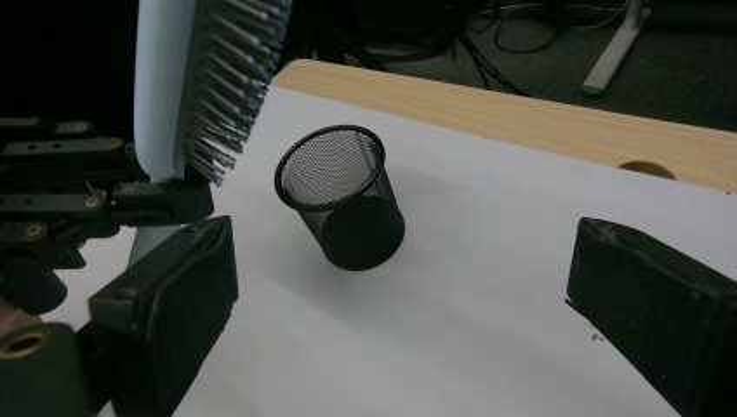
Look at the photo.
Query: The cup — real length? Give it in m.
Result: Roughly 0.126 m.
Query: I'd like to know the width of the cup. Give it in m.
Result: Roughly 0.072 m.
